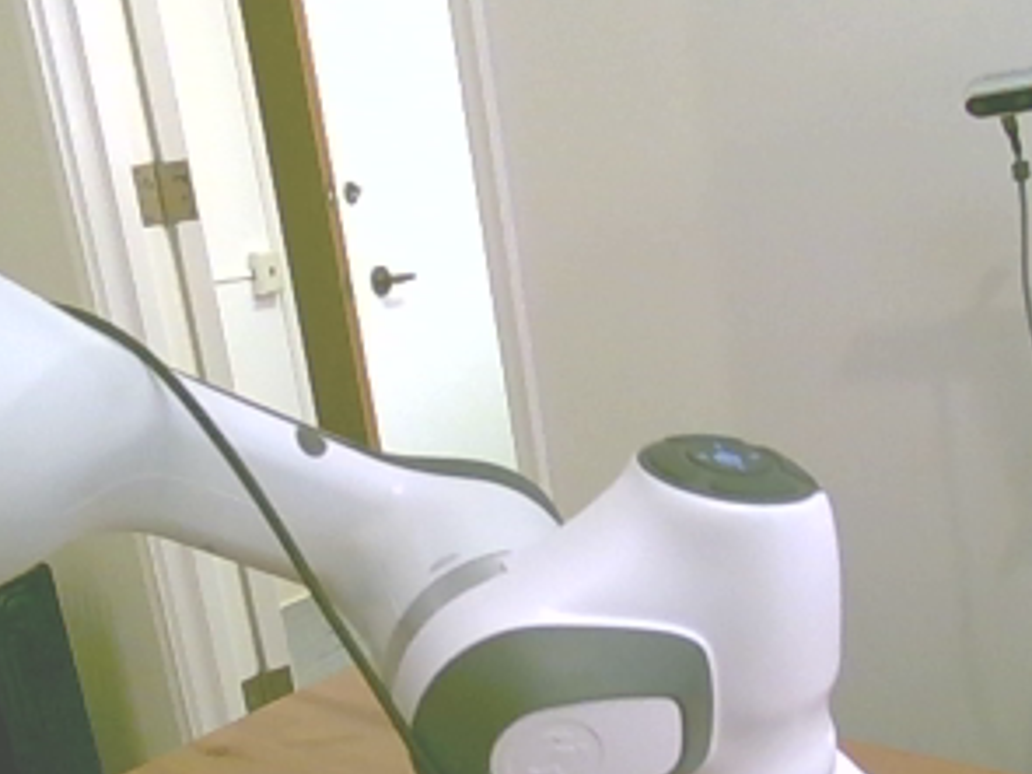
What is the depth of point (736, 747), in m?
0.510
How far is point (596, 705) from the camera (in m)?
0.462
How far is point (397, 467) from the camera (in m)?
0.560
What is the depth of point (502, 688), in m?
0.455
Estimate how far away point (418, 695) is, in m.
0.466
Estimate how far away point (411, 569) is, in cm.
51.8
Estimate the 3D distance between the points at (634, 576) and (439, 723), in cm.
8.4
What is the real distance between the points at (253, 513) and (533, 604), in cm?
12.9
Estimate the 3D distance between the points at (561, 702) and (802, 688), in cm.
9.9
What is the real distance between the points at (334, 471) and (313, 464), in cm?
1.0
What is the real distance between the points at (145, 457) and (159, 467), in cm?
1.3
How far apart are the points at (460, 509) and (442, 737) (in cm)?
10.9
